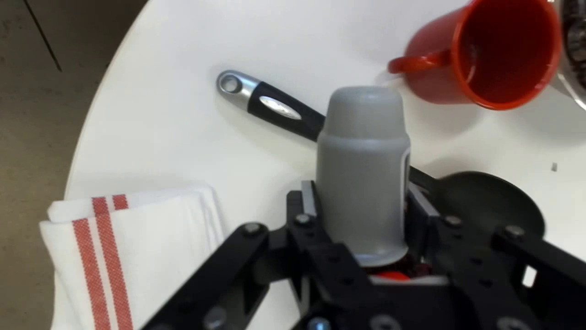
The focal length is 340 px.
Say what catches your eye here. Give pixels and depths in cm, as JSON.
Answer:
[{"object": "black long-handled utensil", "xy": [293, 110], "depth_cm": 27.5}]

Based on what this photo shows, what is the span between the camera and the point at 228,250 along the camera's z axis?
10.6 centimetres

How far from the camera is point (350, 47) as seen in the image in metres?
0.30

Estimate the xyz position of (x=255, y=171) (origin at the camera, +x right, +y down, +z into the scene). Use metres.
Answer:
(-0.035, 0.005, 0.308)

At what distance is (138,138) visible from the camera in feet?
0.94

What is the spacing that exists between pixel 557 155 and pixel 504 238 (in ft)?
1.06

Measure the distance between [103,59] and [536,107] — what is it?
1.02 metres

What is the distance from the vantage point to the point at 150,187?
29.6 centimetres

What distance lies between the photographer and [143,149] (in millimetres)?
289

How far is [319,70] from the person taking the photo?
0.30 meters

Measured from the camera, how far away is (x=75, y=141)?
3.225ft

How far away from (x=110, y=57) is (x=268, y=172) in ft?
2.87

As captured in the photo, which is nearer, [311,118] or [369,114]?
[369,114]

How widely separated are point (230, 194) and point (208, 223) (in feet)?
0.11

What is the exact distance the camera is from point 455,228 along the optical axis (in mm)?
122

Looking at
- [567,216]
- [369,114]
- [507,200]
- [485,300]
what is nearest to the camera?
[485,300]

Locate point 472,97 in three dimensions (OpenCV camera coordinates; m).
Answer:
(0.131, -0.050, 0.245)

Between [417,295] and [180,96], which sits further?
[180,96]
